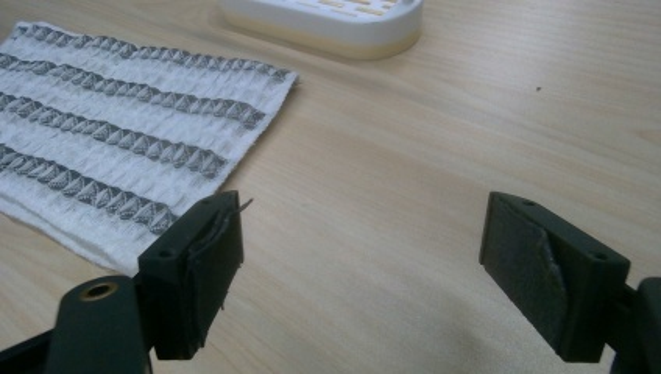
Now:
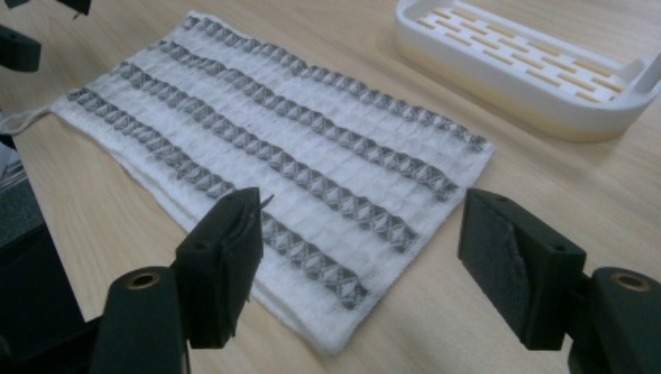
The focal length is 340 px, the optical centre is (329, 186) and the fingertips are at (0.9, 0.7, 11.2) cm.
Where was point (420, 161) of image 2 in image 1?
[230, 100]
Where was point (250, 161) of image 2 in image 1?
[75, 138]
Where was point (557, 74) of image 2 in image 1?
[355, 8]
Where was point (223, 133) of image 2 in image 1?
[51, 121]
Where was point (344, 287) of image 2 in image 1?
[155, 218]
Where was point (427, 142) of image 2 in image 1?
[238, 84]
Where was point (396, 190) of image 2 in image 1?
[209, 129]
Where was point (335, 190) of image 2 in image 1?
[156, 144]
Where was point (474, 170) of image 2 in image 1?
[279, 97]
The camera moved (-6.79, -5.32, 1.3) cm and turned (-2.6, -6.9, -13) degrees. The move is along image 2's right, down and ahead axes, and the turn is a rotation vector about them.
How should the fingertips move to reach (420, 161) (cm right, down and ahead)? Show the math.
In image 1: (230, 100)
Lens distortion: small
Corrected for the turn = (230, 100) rotated by (2.6, 6.9, 13) degrees = (295, 70)
Disparity in x = 295 - 420 = -125 px
Pixels from centre = 295 - 329 = -34 px
Depth = (focal length · move right - pixels from centre · move ahead) / disparity = (340 · (-6.79) - (-34) · 1.3) / (-125) = (-2308.6 - (-44.2)) / (-125) = -2264.4 / (-125) = 18.1 cm
Right of the camera = (x - centre x) · depth / focal length = (420 - 329) · 18.1 / 340 = 4.8 cm
Down from the camera = (y - centre y) · depth / focal length = (161 - 186) · 18.1 / 340 = -1.3 cm
Offset = (right, down, depth) - fingertips = (4.8, -1.3, 18.1) - (0.9, 0.7, 11.2) = (3.9, -2.0, 6.9) cm
Between the fingers? no
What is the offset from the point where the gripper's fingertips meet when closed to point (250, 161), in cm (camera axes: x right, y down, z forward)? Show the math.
In image 1: (75, 138)
Lens distortion: small
Corrected for the turn = (75, 138) rotated by (2.6, 6.9, 13) degrees = (149, 78)
Disparity in x = 149 - 250 = -101 px
Pixels from centre = 149 - 329 = -180 px
Depth = (focal length · move right - pixels from centre · move ahead) / disparity = (340 · (-6.79) - (-180) · 1.3) / (-101) = (-2308.6 - (-234)) / (-101) = -2074.6 / (-101) = 20.5 cm
Right of the camera = (x - centre x) · depth / focal length = (250 - 329) · 20.5 / 340 = -4.8 cm
Down from the camera = (y - centre y) · depth / focal length = (161 - 186) · 20.5 / 340 = -1.5 cm
Offset = (right, down, depth) - fingertips = (-4.8, -1.5, 20.5) - (0.9, 0.7, 11.2) = (-5.7, -2.2, 9.3) cm
Between the fingers? no
